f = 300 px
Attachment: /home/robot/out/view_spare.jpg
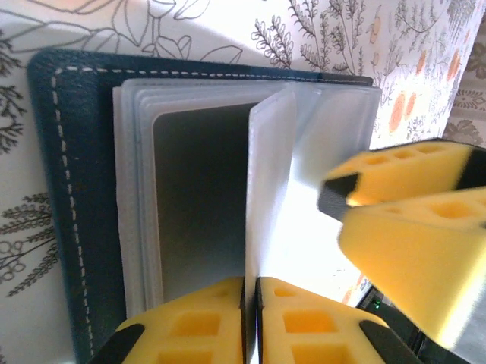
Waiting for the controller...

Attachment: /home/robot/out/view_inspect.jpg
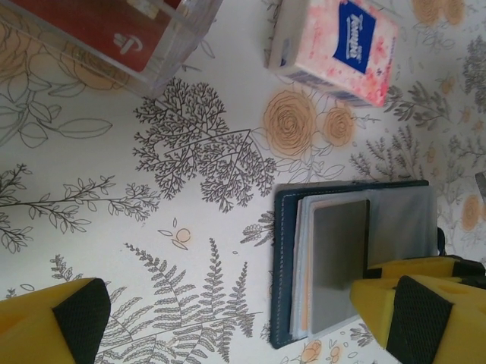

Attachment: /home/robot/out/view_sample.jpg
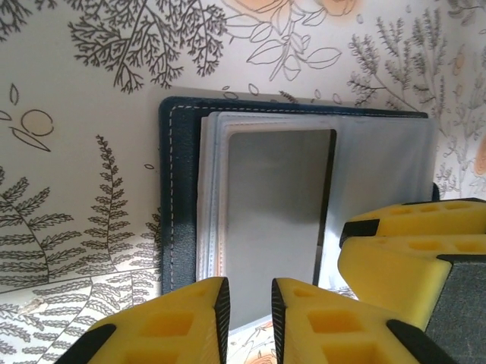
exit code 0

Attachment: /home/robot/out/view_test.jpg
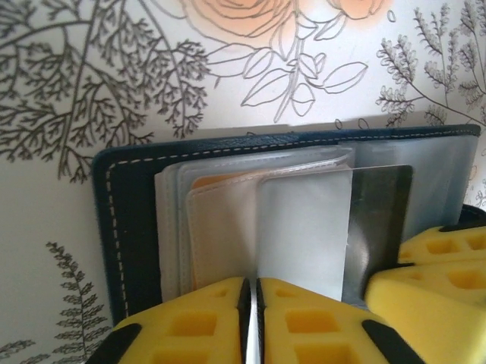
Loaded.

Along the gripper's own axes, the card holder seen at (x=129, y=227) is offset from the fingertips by 31 mm to the left, 30 mm up and 8 mm back.
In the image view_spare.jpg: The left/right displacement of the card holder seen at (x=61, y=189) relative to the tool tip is 41 mm to the left.
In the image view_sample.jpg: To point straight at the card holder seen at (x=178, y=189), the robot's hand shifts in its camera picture up.
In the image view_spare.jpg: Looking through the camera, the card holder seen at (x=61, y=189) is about 63 mm away.
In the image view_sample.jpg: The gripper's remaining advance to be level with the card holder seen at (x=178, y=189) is 24 mm.
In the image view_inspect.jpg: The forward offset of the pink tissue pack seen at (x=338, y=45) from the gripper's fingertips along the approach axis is 102 mm.
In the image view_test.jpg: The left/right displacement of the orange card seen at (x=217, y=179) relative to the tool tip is 9 mm to the left.
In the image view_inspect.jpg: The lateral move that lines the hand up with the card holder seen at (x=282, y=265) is 21 mm to the right.
